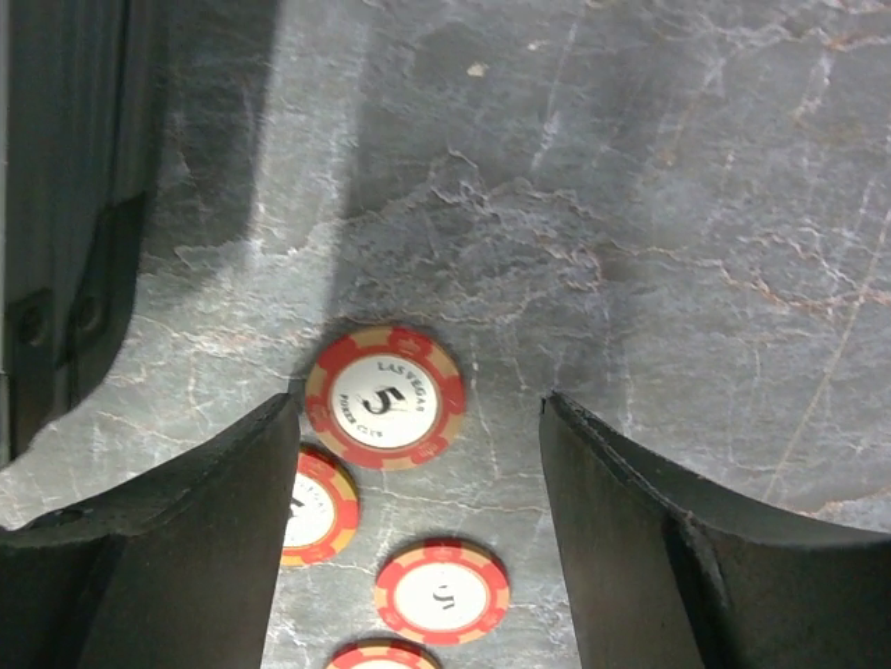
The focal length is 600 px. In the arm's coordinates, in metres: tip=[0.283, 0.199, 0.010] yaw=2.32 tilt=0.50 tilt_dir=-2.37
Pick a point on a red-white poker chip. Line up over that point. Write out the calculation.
Red-white poker chip: pixel (384, 389)
Where the gripper would land: (418, 403)
Gap right in the picture ~ -0.008 m
Gap up in the picture ~ 0.005 m
Picture right, in the arm's axes = (cos(yaw), sin(yaw)) = (cos(2.32), sin(2.32)) = (-0.681, 0.732)
Picture up, in the arm's axes = (-sin(yaw), cos(yaw)) = (-0.732, -0.681)
Move = gap right * picture right + gap up * picture up = -0.008 * (-0.681, 0.732) + 0.005 * (-0.732, -0.681) = (0.002, -0.009) m
Goal = tip + move = (0.283, 0.199) + (0.002, -0.009) = (0.285, 0.190) m
Distance to move = sqrt(0.002**2 + (-0.009)**2) = 0.009 m
Lined up to begin with (within 0.02 m)? 0.009 < 0.02, so yes
